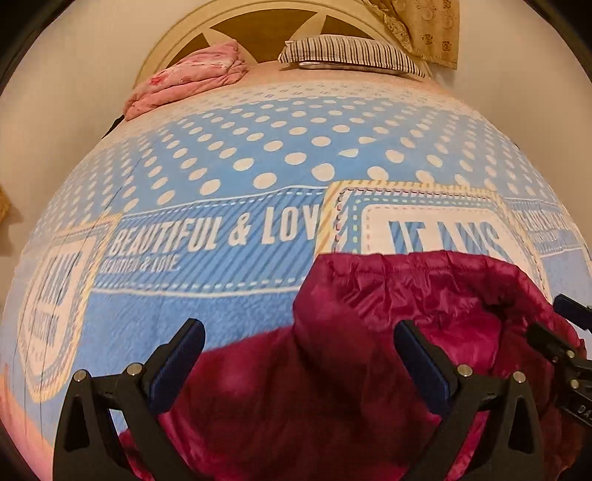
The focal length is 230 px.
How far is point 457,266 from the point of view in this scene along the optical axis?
0.148 meters

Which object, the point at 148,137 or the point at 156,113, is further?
the point at 156,113

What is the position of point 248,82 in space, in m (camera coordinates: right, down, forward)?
(-0.173, -0.617, 0.642)

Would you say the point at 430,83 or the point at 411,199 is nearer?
the point at 411,199

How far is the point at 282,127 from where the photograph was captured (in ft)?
1.207

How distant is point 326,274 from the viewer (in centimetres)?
13.7

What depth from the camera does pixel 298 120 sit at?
14.97 inches

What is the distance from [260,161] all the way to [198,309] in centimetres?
21.9

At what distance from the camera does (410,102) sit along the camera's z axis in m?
0.468

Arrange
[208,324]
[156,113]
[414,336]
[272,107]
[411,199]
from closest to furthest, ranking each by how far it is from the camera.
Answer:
1. [414,336]
2. [208,324]
3. [411,199]
4. [272,107]
5. [156,113]

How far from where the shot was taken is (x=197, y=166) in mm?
315

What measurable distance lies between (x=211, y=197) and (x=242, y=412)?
239 mm

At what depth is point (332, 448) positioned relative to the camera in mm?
98

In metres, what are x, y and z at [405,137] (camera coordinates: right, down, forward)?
(0.193, -0.206, 0.335)

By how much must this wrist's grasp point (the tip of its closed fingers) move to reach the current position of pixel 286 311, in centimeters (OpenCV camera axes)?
(-0.8, 1.2, 4.9)

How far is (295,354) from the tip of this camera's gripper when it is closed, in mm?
31

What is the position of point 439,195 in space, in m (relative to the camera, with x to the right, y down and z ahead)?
(0.186, -0.076, 0.249)

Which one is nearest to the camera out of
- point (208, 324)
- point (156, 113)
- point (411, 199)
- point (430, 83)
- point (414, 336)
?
point (414, 336)

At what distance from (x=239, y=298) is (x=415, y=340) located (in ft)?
0.480

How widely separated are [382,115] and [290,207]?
1.097ft

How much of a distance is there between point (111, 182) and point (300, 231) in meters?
0.424

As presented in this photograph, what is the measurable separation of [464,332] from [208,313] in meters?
0.213

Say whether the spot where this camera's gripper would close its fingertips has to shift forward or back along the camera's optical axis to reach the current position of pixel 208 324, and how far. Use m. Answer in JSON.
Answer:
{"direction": "forward", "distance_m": 0.046}

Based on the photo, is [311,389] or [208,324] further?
[208,324]

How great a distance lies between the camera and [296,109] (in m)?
0.418

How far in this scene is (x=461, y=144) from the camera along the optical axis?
0.337 m

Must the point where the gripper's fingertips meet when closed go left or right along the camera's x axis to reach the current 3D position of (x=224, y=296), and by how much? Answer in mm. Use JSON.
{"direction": "left", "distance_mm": 62}
